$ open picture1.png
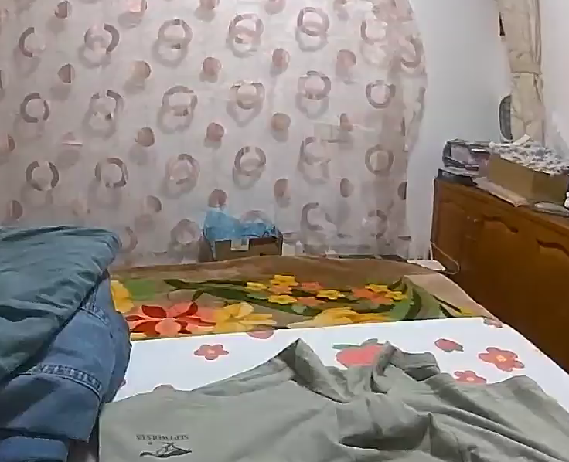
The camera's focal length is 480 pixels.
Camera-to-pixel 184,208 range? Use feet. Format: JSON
{"result_ft": 7.2}

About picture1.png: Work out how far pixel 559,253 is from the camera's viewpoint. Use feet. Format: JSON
{"result_ft": 5.1}

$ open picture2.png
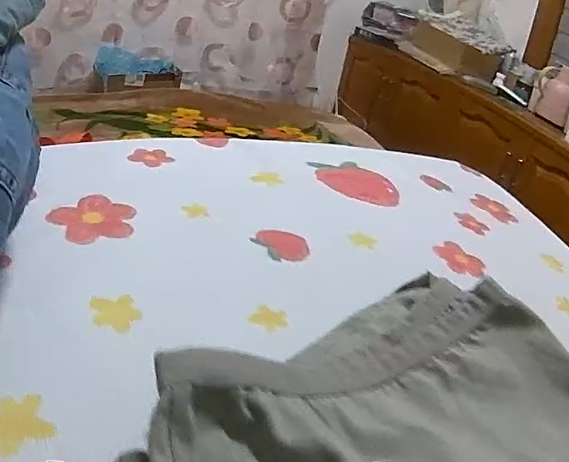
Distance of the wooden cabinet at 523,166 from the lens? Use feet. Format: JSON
{"result_ft": 4.8}

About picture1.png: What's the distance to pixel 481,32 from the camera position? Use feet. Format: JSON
{"result_ft": 7.5}

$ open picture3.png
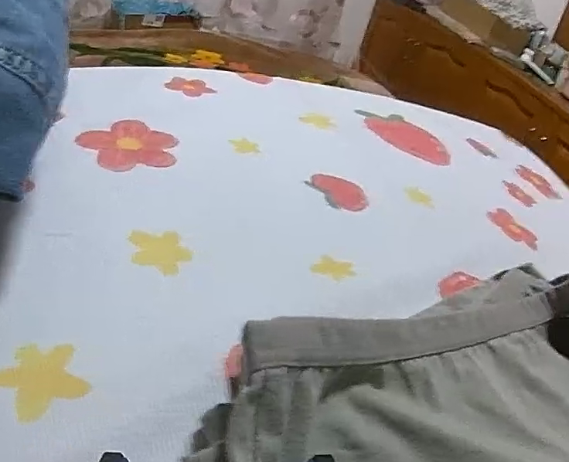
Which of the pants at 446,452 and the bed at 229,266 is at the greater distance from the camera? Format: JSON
{"result": "bed"}

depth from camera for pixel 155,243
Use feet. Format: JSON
{"result_ft": 0.6}

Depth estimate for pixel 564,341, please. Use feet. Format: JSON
{"result_ft": 0.6}

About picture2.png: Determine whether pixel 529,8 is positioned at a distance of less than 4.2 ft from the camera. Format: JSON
{"result": false}

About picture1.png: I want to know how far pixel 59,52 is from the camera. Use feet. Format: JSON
{"result_ft": 6.2}

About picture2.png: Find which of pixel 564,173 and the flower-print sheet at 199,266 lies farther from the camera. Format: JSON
{"result": "pixel 564,173"}

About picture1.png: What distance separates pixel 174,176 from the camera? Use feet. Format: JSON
{"result_ft": 7.0}

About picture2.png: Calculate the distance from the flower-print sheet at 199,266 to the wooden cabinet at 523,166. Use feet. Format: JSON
{"result_ft": 4.9}

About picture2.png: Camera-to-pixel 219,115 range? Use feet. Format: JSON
{"result_ft": 4.4}

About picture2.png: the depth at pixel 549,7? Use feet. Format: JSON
{"result_ft": 5.6}

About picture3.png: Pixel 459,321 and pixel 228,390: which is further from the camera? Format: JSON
{"result": "pixel 459,321"}

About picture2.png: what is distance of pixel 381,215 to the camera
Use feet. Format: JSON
{"result_ft": 1.2}

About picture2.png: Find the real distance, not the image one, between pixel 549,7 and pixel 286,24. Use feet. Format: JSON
{"result_ft": 3.9}

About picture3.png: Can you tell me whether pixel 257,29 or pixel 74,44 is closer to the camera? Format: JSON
{"result": "pixel 74,44"}

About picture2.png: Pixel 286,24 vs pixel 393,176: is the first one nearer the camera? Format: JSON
{"result": false}

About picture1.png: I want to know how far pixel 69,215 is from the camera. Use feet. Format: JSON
{"result_ft": 6.8}

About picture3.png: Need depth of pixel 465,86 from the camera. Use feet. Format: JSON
{"result_ft": 5.6}

